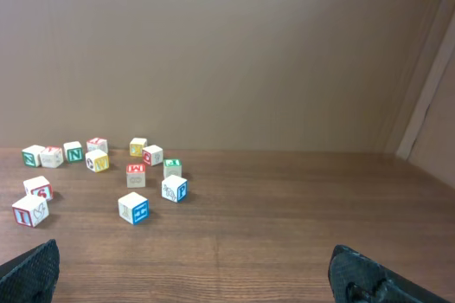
The separation between the fingertips and the red-edged block @ <132, 168> measures 40 cm.
